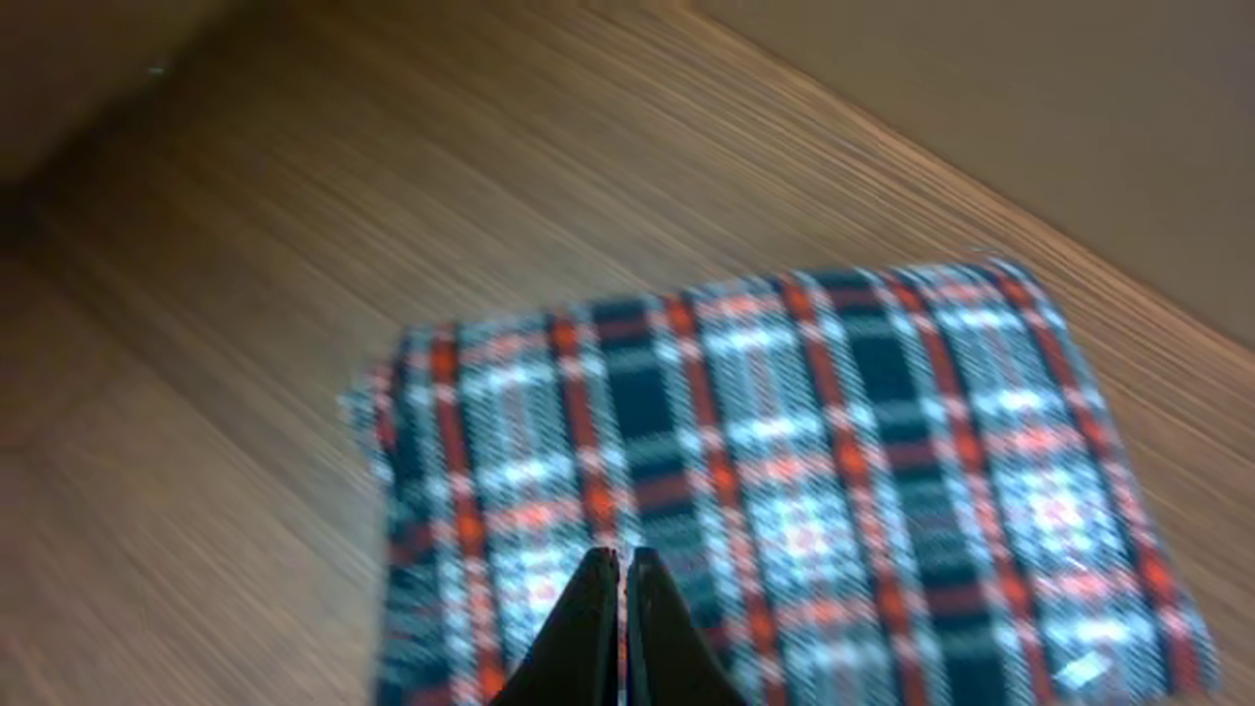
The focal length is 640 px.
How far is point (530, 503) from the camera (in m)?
0.195
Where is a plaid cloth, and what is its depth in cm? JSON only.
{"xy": [695, 385], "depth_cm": 20.5}
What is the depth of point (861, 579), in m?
0.186
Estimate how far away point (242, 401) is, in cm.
25.0
